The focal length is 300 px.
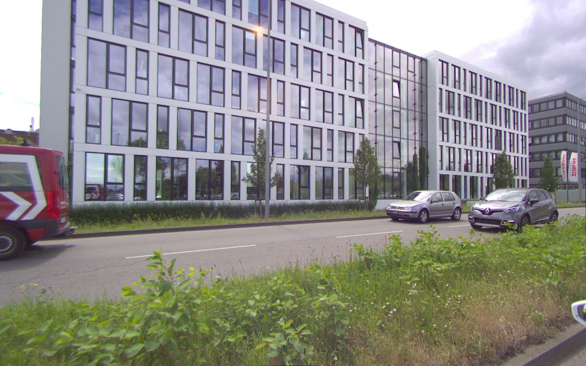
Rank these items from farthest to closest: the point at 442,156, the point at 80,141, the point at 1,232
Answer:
the point at 442,156, the point at 80,141, the point at 1,232

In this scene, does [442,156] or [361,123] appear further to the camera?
[442,156]

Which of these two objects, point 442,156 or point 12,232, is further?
point 442,156

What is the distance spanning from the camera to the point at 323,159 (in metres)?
28.4

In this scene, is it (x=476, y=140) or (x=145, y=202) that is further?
(x=476, y=140)

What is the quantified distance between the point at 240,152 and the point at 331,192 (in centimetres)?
986

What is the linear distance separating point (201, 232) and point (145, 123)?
1456 centimetres

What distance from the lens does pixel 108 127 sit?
19.5 meters

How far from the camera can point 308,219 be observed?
13.0 metres

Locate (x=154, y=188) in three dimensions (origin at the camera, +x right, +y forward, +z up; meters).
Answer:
(-9.81, 20.96, -0.21)

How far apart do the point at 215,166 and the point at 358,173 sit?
1338cm

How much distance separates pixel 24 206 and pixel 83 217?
1.05 m

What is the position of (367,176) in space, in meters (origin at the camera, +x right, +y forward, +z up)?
(5.85, 24.53, 0.72)

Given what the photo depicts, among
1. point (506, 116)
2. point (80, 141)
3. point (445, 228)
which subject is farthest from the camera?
point (506, 116)

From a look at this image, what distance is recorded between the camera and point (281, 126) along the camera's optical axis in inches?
1032

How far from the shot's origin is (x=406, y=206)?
1375cm

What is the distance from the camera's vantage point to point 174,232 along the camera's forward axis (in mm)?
9475

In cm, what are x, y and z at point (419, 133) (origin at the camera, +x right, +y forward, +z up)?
(1631, 3944, 651)

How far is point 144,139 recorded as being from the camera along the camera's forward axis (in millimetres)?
20740

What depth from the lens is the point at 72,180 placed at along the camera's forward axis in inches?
265

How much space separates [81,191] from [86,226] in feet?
2.56

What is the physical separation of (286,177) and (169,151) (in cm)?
967

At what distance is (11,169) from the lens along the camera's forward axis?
246 inches
